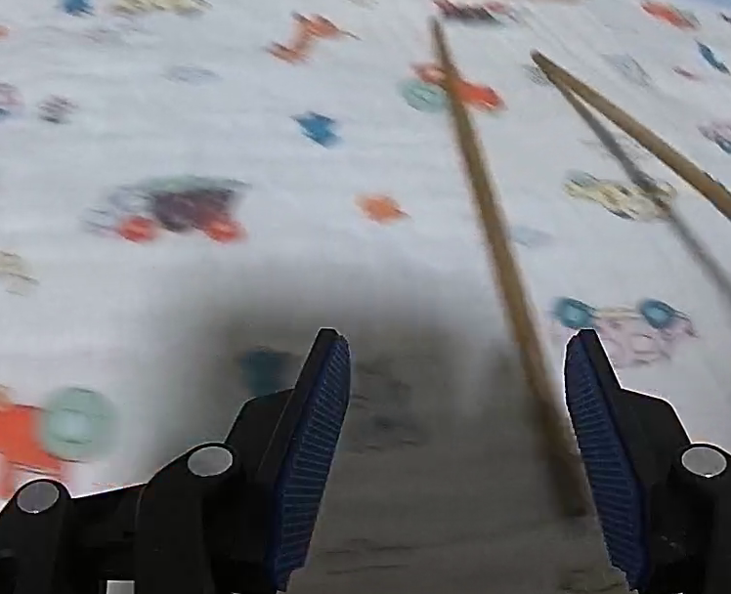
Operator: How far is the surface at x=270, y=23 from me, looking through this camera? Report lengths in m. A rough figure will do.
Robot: 0.26m.
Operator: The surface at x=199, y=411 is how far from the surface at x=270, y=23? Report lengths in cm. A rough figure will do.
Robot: 19cm.
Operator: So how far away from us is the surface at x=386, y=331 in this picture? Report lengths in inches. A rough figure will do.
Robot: 7in.
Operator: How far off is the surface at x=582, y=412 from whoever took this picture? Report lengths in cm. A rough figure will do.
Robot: 11cm.
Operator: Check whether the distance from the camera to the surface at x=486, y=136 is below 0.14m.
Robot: Nope.
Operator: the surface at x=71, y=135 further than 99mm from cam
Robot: Yep.
